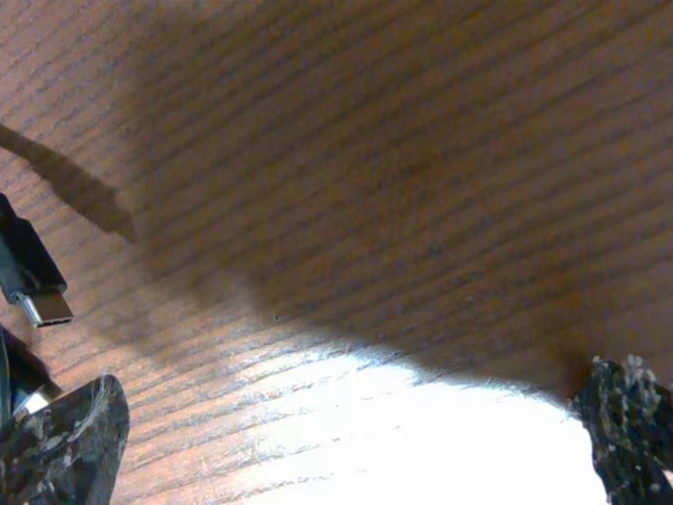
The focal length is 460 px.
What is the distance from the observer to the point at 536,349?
0.317 ft

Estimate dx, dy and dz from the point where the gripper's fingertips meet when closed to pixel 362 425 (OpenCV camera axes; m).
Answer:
(0.005, 0.007, 0.014)

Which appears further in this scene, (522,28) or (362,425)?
(362,425)

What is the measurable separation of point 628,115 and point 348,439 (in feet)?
0.300

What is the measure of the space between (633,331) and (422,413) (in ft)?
0.157

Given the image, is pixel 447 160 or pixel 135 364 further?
pixel 135 364

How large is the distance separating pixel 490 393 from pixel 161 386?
0.264 feet

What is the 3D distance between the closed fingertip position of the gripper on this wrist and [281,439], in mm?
27

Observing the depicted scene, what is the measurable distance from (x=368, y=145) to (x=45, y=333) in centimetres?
9.7

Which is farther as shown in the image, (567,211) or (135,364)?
(135,364)

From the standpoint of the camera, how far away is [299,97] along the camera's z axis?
9.3 centimetres

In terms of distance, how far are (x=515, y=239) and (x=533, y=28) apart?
3.9 centimetres

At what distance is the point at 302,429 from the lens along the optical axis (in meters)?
0.112

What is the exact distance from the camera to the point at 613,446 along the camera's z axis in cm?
8.4

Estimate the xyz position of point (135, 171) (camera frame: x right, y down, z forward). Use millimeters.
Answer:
(-46, -18, 103)

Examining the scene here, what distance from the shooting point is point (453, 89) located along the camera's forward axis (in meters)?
0.087

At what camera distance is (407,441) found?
0.107 meters

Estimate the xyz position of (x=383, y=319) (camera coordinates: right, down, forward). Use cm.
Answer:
(1.0, 1.5, 10.1)

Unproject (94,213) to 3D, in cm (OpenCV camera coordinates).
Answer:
(-5.7, -0.9, 10.8)

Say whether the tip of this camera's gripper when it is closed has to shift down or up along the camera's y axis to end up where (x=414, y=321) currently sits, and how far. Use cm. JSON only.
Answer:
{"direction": "up", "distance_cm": 1.9}

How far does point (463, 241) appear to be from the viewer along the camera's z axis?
0.094m

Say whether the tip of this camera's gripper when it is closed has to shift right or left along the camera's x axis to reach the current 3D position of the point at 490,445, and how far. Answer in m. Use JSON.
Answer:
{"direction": "right", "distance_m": 0.034}

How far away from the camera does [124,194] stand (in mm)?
105

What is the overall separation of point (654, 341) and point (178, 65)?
0.374 feet

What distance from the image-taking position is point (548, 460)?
0.102 meters
